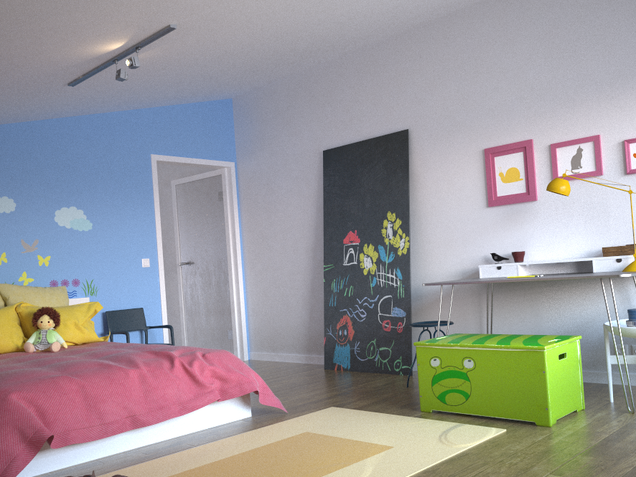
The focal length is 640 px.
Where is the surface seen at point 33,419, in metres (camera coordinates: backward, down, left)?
(-2.87, 0.84, 1.32)

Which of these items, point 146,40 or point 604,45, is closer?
point 146,40

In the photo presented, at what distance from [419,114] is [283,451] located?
10.4 feet

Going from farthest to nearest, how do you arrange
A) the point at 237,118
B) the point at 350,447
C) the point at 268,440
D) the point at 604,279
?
the point at 237,118 > the point at 604,279 > the point at 268,440 > the point at 350,447

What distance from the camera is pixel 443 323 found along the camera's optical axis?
15.4ft

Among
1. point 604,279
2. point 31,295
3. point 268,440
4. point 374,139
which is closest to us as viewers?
point 268,440

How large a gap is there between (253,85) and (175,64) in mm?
1988

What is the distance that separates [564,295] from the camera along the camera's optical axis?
4474mm

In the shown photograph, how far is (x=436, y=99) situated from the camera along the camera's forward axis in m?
5.18

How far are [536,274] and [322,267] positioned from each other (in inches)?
82.4

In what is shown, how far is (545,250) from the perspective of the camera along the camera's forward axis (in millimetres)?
4565

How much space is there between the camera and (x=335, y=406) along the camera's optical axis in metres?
4.11

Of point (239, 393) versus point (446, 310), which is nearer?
point (239, 393)

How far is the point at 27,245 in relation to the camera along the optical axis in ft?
16.9

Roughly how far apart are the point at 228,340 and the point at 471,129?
3.44m

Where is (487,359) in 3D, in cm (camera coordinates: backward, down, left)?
(-350, 67, -93)

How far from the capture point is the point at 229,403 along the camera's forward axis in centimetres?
385

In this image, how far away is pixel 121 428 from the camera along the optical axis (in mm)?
3229

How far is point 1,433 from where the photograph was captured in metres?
2.81

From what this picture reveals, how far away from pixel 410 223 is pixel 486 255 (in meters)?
0.74

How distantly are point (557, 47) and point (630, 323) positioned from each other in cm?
201

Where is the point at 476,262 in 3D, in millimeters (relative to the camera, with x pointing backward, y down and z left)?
(-4938, 185, -1219)

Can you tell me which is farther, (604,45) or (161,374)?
(604,45)
